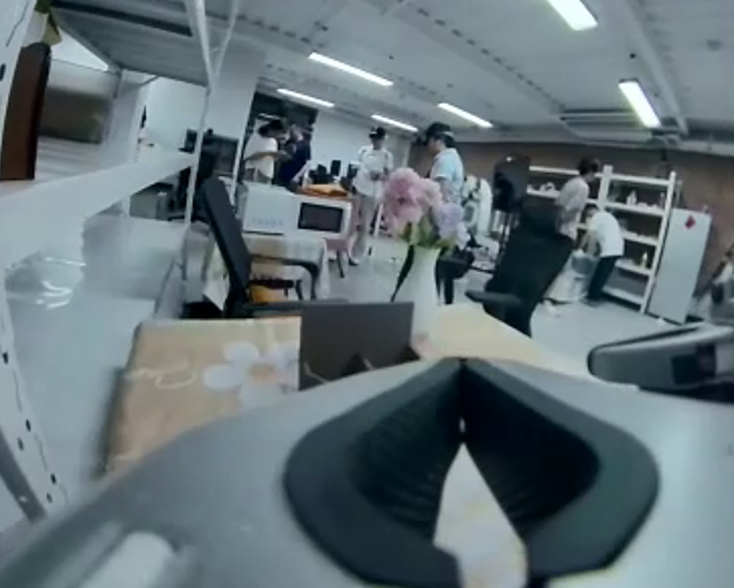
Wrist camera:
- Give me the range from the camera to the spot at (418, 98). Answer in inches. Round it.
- Depth: 164 inches.
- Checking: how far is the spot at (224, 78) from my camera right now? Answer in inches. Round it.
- The depth is 162 inches.
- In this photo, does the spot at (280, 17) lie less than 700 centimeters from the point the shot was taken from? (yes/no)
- yes
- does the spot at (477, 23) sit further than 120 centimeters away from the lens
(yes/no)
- yes
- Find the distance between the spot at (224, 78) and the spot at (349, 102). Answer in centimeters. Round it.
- About 214 centimeters, straight-line.
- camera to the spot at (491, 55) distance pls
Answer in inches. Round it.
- It's 105 inches away.
